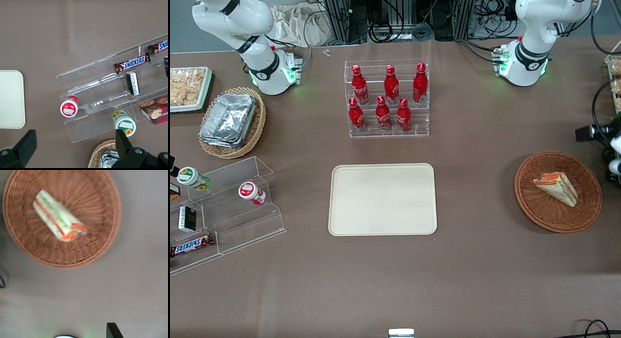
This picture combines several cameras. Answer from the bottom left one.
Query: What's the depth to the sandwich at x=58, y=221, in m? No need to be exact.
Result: 0.41 m or so.
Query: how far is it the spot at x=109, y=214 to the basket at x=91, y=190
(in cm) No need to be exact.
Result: My estimate is 8 cm.
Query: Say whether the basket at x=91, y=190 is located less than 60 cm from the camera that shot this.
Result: Yes
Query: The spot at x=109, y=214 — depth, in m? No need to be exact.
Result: Roughly 0.48 m from the viewpoint.
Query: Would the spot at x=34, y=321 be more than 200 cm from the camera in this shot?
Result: No
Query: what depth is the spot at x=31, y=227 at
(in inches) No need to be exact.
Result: Roughly 21 in.
